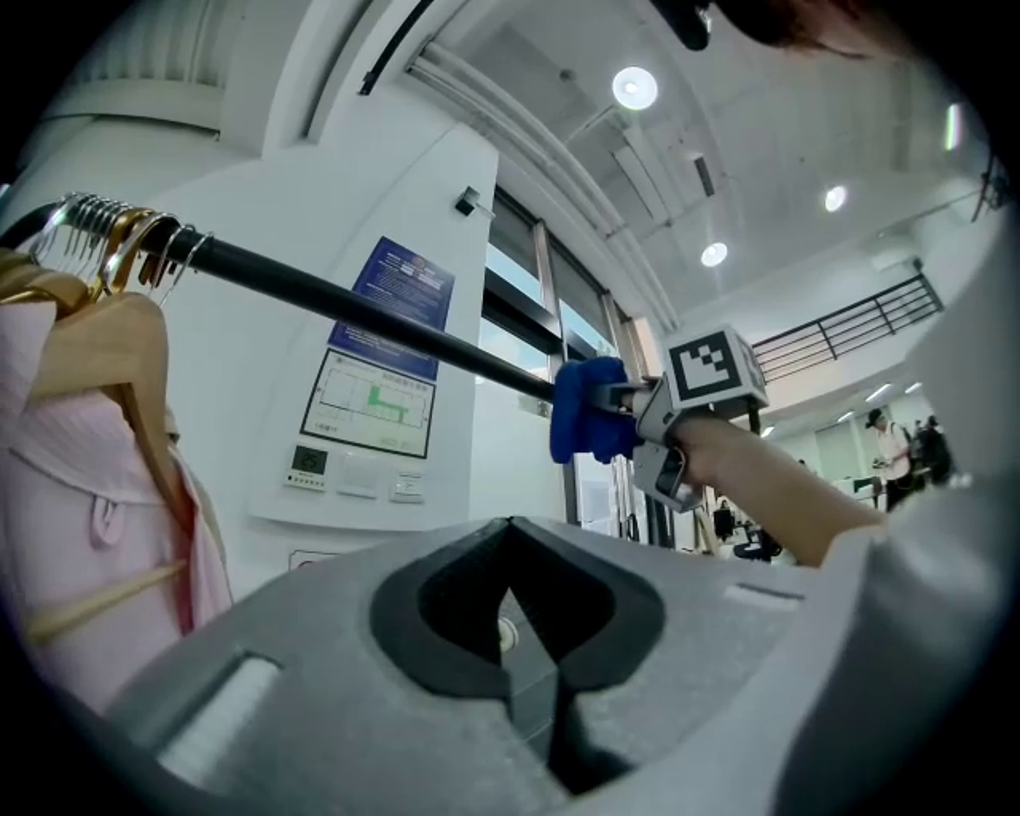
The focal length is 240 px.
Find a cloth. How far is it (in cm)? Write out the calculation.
Position in the image: (585, 410)
Edge pixels: (592, 359), (596, 459)
Size in the image = sqrt((596 - 592)^2 + (459 - 359)^2) = 100 px
True size ≈ 11.8 cm
Distance = focal length * true size / size in the image = 240 * 11.8 / 100 = 28.3 cm
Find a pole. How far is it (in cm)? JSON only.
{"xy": [368, 317], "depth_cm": 15.7}
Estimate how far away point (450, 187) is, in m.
0.996
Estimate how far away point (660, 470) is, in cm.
19.4
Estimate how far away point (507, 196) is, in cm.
230.7
